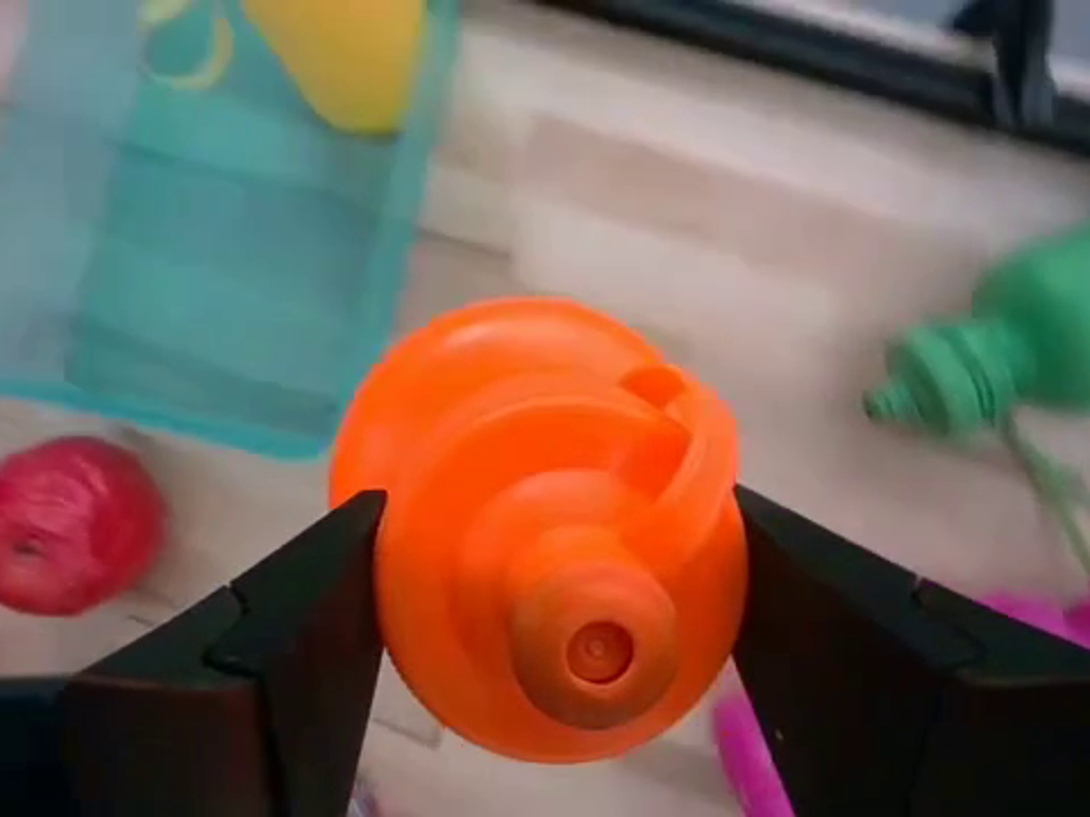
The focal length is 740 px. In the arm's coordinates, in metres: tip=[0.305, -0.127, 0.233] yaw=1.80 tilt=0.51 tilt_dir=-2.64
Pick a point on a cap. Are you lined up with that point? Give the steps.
Cap: at (414, 516)
Where the gripper would land: (566, 534)
Gap right in the picture ≈ -0.017 m
Gap up in the picture ≈ 0.003 m
Picture right, in the arm's axes = (cos(yaw), sin(yaw)) = (cos(1.80), sin(1.80)) = (-0.227, 0.974)
Picture up, in the arm's axes = (-sin(yaw), cos(yaw)) = (-0.974, -0.227)
Move = gap right * picture right + gap up * picture up = -0.017 * (-0.227, 0.974) + 0.003 * (-0.974, -0.227) = (0.001, -0.017) m
New position = tip + move = (0.305, -0.127) + (0.001, -0.017) = (0.306, -0.144) m
Length of the move = sqrt(0.001^2 + (-0.017)^2) = 0.017 m
Lined up (within 0.02 m)? 0.017 < 0.02, so yes
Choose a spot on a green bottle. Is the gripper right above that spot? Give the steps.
Green bottle: at (1079, 307)
Where the gripper would land: (566, 534)
Gap right in the picture ≈ 0.181 m
Gap up in the picture ≈ 0.078 m
Picture right, in the arm's axes = (cos(yaw), sin(yaw)) = (cos(1.80), sin(1.80)) = (-0.227, 0.974)
Picture up, in the arm's axes = (-sin(yaw), cos(yaw)) = (-0.974, -0.227)
Move = gap right * picture right + gap up * picture up = 0.181 * (-0.227, 0.974) + 0.078 * (-0.974, -0.227) = (-0.117, 0.159) m
New position = tip + move = (0.305, -0.127) + (-0.117, 0.159) = (0.188, 0.032) m
Length of the move = sqrt((-0.117)^2 + 0.159^2) = 0.197 m
Lined up (within 0.02 m)? 0.197 >= 0.02, so no
